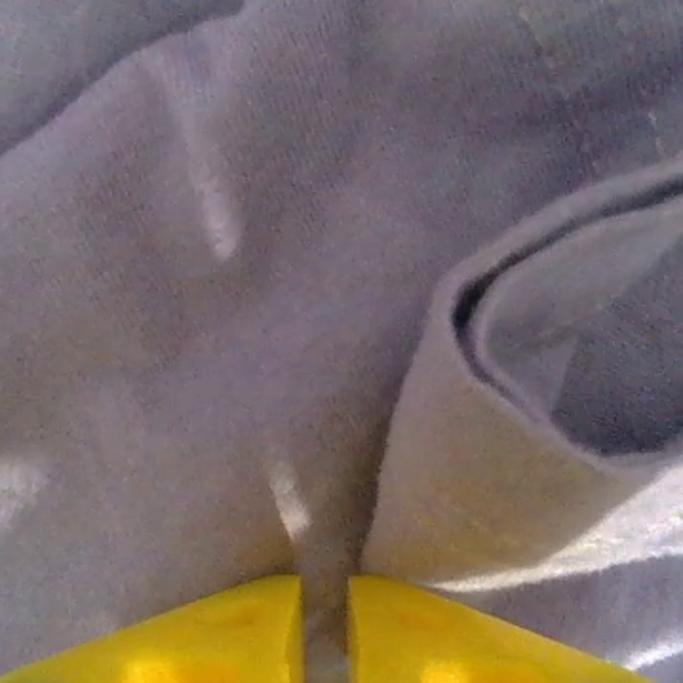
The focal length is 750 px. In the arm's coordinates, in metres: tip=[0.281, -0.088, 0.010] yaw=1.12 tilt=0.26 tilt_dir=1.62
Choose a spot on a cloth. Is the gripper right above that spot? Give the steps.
Cloth: at (166, 267)
Spot straight below the gripper: (326, 615)
Error right in the image ≈ -0.016 m
Error up in the image ≈ 0.046 m
Image right, in the arm's axes = (cos(yaw), sin(yaw)) = (cos(1.12), sin(1.12)) = (0.436, 0.900)
Image up, in the arm's axes = (-sin(yaw), cos(yaw)) = (-0.900, 0.436)
Move = error right × image right + error up × image up = -0.016 × (0.436, 0.900) + 0.046 × (-0.900, 0.436) = (-0.048, 0.006) m
Goal = tip + move = (0.281, -0.088) + (-0.048, 0.006) = (0.233, -0.082) m
Distance to move = √((-0.048)² + 0.006²) = 0.048 m
Lined up (within 0.02 m)? 0.048 ≥ 0.02, so no
